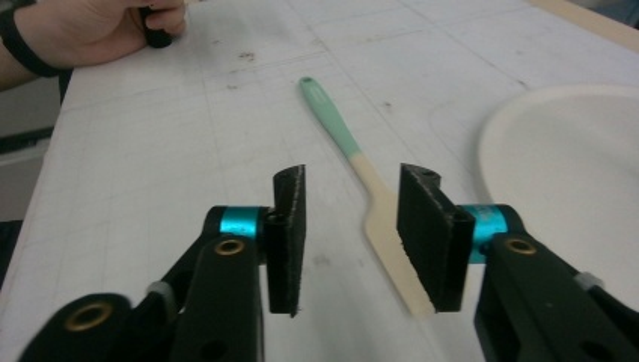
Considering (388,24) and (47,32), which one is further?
(388,24)

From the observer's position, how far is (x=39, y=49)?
30.4cm

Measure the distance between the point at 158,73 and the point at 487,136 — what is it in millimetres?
295

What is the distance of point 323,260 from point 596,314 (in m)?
0.13

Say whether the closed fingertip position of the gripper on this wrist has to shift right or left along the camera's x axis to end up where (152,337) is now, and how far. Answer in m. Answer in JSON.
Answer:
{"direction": "left", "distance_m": 0.038}

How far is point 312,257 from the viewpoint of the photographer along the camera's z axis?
175 mm

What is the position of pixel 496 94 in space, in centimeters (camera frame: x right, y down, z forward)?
(14.5, -7.0, 26.6)

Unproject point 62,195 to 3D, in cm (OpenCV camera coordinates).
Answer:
(-16.9, 1.0, 21.5)

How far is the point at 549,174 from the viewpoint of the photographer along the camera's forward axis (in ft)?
0.63

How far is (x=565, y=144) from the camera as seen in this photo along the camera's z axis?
0.21m

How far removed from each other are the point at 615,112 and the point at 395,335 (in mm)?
221

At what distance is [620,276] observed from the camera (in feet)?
0.48

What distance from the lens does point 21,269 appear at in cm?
17.9

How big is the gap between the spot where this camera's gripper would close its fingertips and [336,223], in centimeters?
7.9

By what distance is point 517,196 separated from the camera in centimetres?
18.1

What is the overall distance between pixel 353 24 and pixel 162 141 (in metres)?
0.25

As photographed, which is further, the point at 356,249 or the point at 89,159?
the point at 89,159

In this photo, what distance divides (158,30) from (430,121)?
28.7 cm

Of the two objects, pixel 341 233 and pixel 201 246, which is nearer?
pixel 201 246

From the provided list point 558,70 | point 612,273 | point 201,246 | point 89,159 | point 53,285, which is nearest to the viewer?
point 201,246

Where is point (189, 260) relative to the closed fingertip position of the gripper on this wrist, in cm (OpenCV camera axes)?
(-3.8, 1.2, -3.8)

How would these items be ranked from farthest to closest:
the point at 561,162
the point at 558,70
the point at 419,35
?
1. the point at 419,35
2. the point at 558,70
3. the point at 561,162

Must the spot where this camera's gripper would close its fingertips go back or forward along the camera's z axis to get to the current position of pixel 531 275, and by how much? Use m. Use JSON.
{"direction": "back", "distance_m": 0.055}

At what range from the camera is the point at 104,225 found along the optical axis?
0.20m

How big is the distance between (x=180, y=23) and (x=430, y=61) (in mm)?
257

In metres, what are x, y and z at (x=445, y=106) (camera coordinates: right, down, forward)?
(0.100, -0.059, 0.258)

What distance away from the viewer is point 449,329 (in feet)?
0.48
